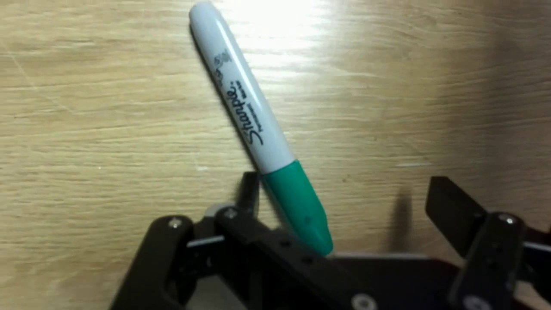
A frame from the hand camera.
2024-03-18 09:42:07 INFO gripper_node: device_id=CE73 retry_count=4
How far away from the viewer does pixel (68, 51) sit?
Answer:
About 15.5 cm.
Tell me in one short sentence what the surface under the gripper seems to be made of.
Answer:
It seems to be made of light-coloured wood or a wood-look laminate.
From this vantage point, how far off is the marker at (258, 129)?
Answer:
About 15.3 cm.
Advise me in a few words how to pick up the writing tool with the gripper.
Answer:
Grip gently across its barrel.
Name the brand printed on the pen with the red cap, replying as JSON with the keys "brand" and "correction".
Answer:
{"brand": "Sharpie", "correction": "The cap is green, not red."}
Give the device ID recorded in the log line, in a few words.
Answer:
CE73
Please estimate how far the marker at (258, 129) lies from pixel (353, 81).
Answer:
About 6.4 cm.
